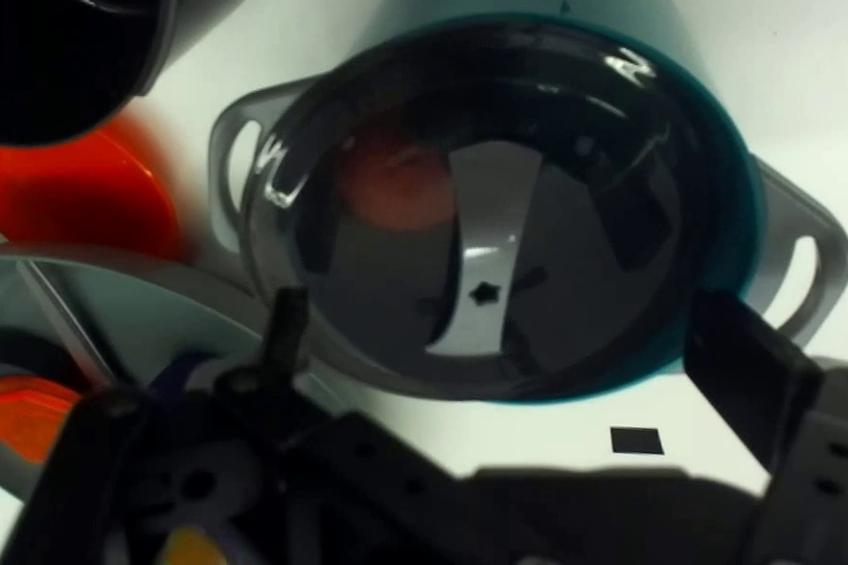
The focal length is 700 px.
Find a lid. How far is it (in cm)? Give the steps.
Position in the image: (506, 202)
Endpoints: (244, 210), (760, 210)
Apparent size = 760 - 244 = 516 px
Actual size: about 11.3 cm
Depth = focal length * actual size / apparent size = 700 * 11.3 / 516 = 15.3 cm
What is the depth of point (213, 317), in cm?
30.2
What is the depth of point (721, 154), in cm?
14.2
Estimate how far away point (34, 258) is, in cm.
25.4
